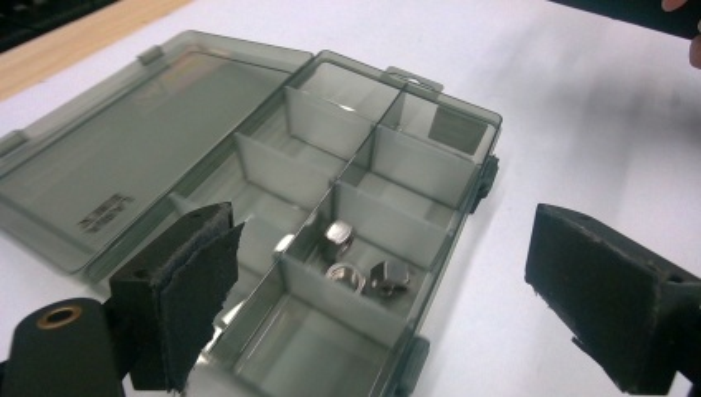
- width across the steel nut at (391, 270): 19 millimeters
